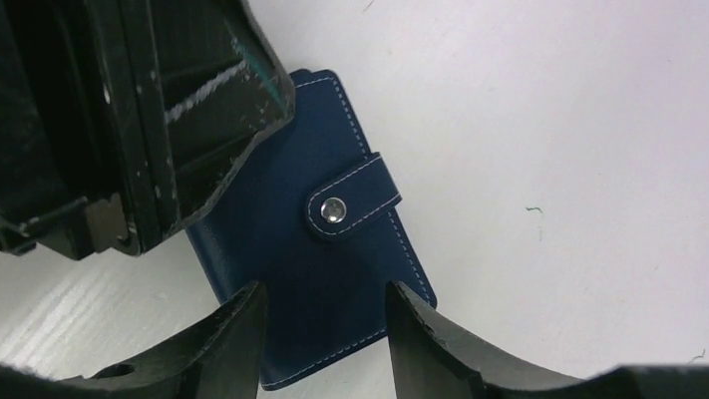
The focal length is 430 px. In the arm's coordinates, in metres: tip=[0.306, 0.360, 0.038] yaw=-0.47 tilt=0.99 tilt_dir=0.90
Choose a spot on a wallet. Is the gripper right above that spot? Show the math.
Wallet: at (300, 231)
Going straight down, the gripper lands at: (318, 288)
Gap right in the picture ≈ -0.007 m
Gap up in the picture ≈ 0.020 m
Picture right, in the arm's axes = (cos(yaw), sin(yaw)) = (cos(-0.47), sin(-0.47)) = (0.892, -0.453)
Picture up, in the arm's axes = (-sin(yaw), cos(yaw)) = (0.453, 0.892)
Move = gap right × picture right + gap up × picture up = -0.007 × (0.892, -0.453) + 0.020 × (0.453, 0.892) = (0.003, 0.021) m
New position = tip + move = (0.306, 0.360) + (0.003, 0.021) = (0.309, 0.381) m
Distance to move = √(0.003² + 0.021²) = 0.021 m
Lined up (within 0.02 m)? 0.021 ≥ 0.02, so no
